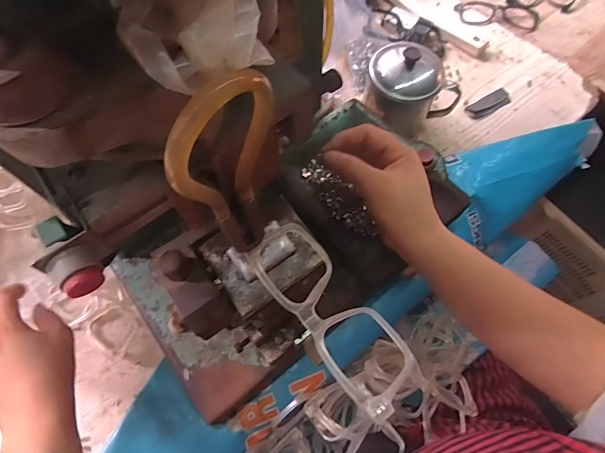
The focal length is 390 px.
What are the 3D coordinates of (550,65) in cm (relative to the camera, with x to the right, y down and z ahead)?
(37.6, -24.5, 59.1)

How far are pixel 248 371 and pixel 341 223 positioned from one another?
176 mm

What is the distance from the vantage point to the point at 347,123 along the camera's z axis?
0.473 metres

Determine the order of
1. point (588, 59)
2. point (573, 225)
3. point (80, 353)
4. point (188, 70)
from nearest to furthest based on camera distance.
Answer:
1. point (188, 70)
2. point (80, 353)
3. point (588, 59)
4. point (573, 225)

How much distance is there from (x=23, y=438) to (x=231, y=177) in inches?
10.82

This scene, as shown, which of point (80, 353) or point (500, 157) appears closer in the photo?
point (80, 353)

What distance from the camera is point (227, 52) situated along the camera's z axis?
5.04 inches

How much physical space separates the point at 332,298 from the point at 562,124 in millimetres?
418

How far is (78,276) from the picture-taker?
188mm

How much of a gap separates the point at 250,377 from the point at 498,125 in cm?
47.0

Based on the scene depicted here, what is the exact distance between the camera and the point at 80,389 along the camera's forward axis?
428 millimetres

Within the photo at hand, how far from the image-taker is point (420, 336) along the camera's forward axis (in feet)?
1.658

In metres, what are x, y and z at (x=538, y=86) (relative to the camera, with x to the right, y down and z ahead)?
(0.353, -0.211, 0.583)

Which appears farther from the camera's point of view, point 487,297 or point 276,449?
point 276,449

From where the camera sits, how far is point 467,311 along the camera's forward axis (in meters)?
0.344

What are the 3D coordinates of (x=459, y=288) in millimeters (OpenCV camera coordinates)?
(133, 52, 338)

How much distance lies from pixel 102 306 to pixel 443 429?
414mm

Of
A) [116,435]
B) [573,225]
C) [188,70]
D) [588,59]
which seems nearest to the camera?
[188,70]

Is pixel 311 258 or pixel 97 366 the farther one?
pixel 97 366

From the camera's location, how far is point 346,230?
1.393 feet

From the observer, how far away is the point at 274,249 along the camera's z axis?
282 millimetres

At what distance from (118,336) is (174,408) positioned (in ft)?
0.346

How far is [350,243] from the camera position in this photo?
42.4 centimetres
